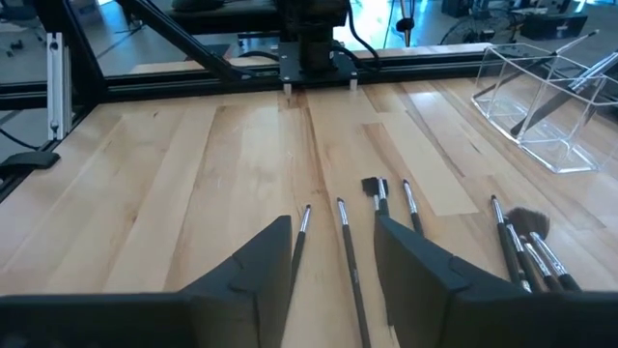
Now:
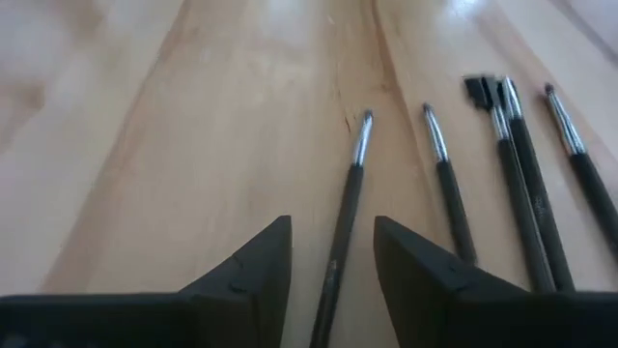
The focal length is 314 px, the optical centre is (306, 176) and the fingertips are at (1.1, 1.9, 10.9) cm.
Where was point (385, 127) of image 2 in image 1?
[318, 212]
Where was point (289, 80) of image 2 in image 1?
[267, 193]
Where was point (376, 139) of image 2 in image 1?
[312, 219]
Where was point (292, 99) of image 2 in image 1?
[269, 203]
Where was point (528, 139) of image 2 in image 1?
[387, 208]
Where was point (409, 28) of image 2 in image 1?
[334, 155]
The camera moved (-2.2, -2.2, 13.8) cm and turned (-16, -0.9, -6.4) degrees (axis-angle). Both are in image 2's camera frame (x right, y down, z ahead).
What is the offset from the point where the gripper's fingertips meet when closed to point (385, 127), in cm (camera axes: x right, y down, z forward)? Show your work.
In image 1: (318, 212)
Lens distortion: small
Corrected for the turn = (318, 212) rotated by (16, 0.9, 6.4) degrees = (324, 125)
Disparity in x = 324 − 385 = -61 px
Pixels from centre = 324 − 306 = 18 px
Depth = (focal length × move right − pixels from centre × move ahead) / disparity = (314 × (-2.2) − 18 × 13.8) / (-61) = (-690.8 − 248.4) / (-61) = -939.2 / (-61) = 15.4 cm
Right of the camera = (x − centre x) × depth / focal length = (385 − 306) × 15.4 / 314 = 3.9 cm
Down from the camera = (y − centre y) × depth / focal length = (127 − 176) × 15.4 / 314 = -2.4 cm
Offset = (right, down, depth) − fingertips = (3.9, -2.4, 15.4) − (1.1, 1.9, 10.9) = (2.8, -4.3, 4.5) cm
If I closed now, would that point be between the fingertips? no
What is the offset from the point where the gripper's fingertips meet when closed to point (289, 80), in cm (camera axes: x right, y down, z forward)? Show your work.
In image 1: (267, 193)
Lens distortion: small
Corrected for the turn = (267, 193) rotated by (16, 0.9, 6.4) degrees = (274, 100)
Disparity in y = 100 − 80 = 20 px
Pixels from centre = 100 − 176 = -76 px
Depth = (focal length × move down − pixels from centre × move ahead) / disparity = (314 × (-2.2) − (-76) × 13.8) / 20 = (-690.8 − (-1048.8)) / 20 = 358 / 20 = 17.9 cm
Right of the camera = (x − centre x) × depth / focal length = (289 − 306) × 17.9 / 314 = -1.0 cm
Down from the camera = (y − centre y) × depth / focal length = (80 − 176) × 17.9 / 314 = -5.5 cm
Offset = (right, down, depth) − fingertips = (-1.0, -5.5, 17.9) − (1.1, 1.9, 10.9) = (-2.1, -7.4, 7.0) cm
If I closed now, would that point be between the fingertips? no
